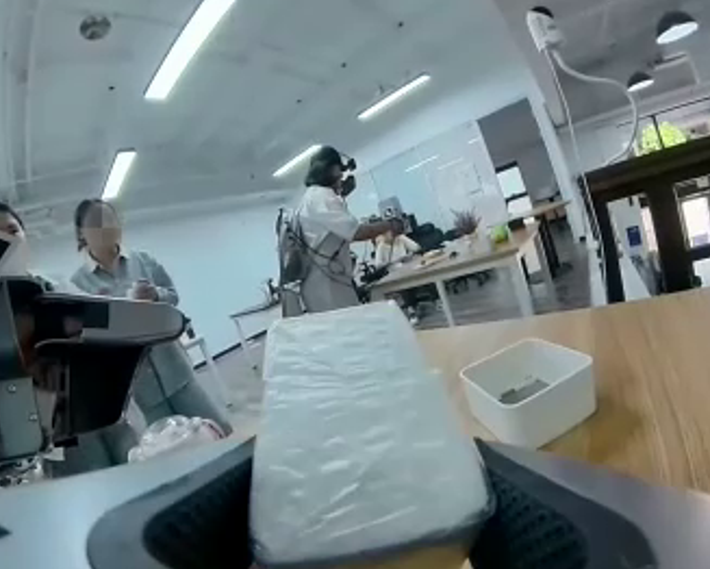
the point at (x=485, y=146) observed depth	458.6 cm
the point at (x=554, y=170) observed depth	420.0 cm
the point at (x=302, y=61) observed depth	400.2 cm
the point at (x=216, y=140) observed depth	514.2 cm
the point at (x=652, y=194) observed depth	54.9 cm
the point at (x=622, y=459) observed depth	23.8 cm
